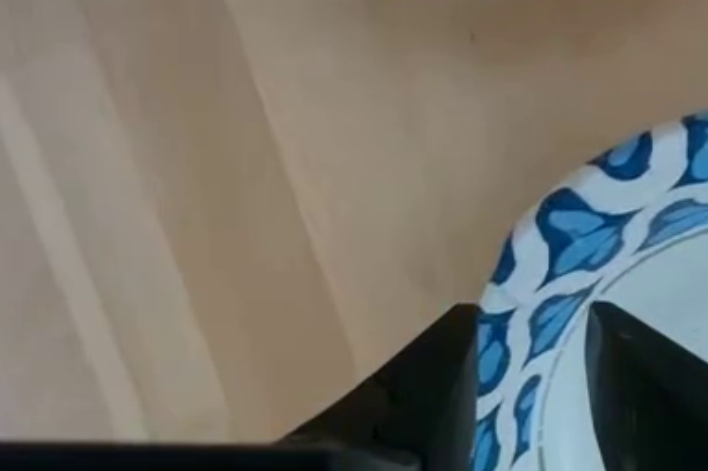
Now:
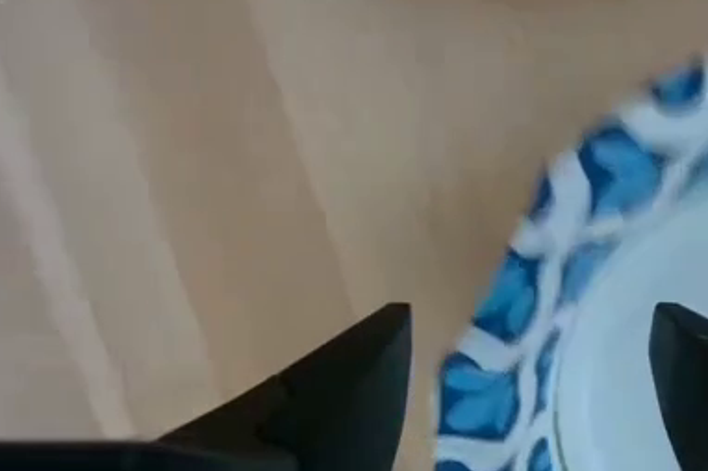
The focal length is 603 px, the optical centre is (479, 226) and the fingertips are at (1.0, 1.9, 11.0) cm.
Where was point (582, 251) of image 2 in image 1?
[550, 303]
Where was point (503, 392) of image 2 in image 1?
[481, 438]
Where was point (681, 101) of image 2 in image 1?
[630, 165]
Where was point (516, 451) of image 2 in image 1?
out of view
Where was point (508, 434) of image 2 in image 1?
out of view
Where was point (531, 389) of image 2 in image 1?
[511, 432]
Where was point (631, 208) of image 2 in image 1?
[592, 263]
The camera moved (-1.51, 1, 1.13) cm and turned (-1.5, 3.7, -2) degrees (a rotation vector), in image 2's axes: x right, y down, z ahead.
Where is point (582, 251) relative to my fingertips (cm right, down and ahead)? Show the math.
Match in image 1: (550, 303)
Lens distortion: small
With the camera's turn undone = (550, 303) rotated by (1.5, -3.7, 2) degrees = (508, 288)
Shift in x = 508 - 582 = -74 px
Pixels from centre = 508 - 479 = 29 px
Depth = (focal length · move right - pixels from centre · move ahead) / shift = (603 · (-1.51) - 29 · 1.13) / (-74) = (-910.53 - 32.77) / (-74) = -943.3 / (-74) = 12.7 cm
Right of the camera = (x - centre x) · depth / focal length = (582 - 479) · 12.7 / 603 = 2.2 cm
Down from the camera = (y - centre y) · depth / focal length = (251 - 226) · 12.7 / 603 = 0.5 cm
Offset = (right, down, depth) - fingertips = (2.2, 0.5, 12.7) - (1.0, 1.9, 11.0) = (1.2, -1.4, 1.7) cm
Would closing now pinch that exact spot? no
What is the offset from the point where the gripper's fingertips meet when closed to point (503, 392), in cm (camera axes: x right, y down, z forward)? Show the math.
Match in image 1: (481, 438)
Lens distortion: small
With the camera's turn undone = (481, 438) rotated by (1.5, -3.7, 2) degrees = (435, 420)
Shift in x = 435 - 503 = -68 px
Pixels from centre = 435 - 479 = -44 px
Depth = (focal length · move right - pixels from centre · move ahead) / shift = (603 · (-1.51) - (-44) · 1.13) / (-68) = (-910.53 - (-49.72)) / (-68) = -860.81 / (-68) = 12.7 cm
Right of the camera = (x - centre x) · depth / focal length = (503 - 479) · 12.7 / 603 = 0.5 cm
Down from the camera = (y - centre y) · depth / focal length = (392 - 226) · 12.7 / 603 = 3.5 cm
Offset = (right, down, depth) - fingertips = (0.5, 3.5, 12.7) - (1.0, 1.9, 11.0) = (-0.5, 1.6, 1.7) cm
Would closing now pinch that exact spot? no
